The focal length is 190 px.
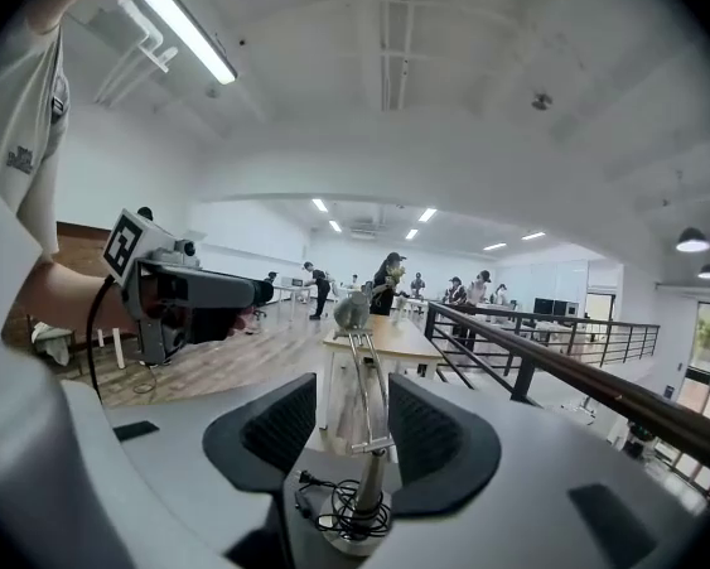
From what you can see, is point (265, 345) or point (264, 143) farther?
point (265, 345)

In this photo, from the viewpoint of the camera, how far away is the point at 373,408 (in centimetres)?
170.0

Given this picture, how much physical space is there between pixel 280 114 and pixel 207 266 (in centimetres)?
295.6

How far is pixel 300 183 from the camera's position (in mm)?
2290

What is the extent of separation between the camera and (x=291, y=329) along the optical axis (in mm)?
3838

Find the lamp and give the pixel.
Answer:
(370, 481)

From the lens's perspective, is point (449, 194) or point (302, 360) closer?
point (449, 194)

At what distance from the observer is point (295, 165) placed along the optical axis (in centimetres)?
225.7

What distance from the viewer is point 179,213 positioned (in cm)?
231.1

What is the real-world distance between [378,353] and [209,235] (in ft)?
12.12

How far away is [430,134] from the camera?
199.9 cm

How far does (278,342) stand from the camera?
10.030 feet

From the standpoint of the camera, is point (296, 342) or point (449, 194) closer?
point (449, 194)

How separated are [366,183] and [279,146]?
1.40 metres

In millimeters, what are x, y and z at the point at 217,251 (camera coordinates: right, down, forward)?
(-2759, -657, 3294)

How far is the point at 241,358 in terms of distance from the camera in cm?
225.3

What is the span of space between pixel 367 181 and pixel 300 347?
8.805ft

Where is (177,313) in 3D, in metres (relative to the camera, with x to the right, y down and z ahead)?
(-0.187, 0.031, 0.155)
